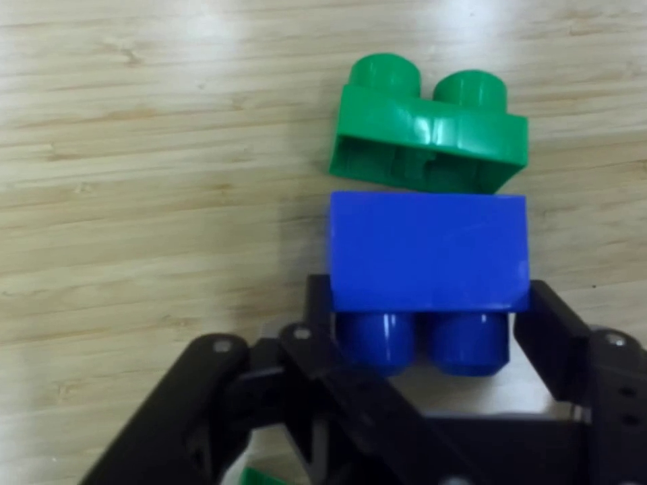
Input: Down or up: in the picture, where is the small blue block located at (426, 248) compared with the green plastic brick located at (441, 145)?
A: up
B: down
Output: B
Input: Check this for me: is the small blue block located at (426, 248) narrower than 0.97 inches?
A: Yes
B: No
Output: B
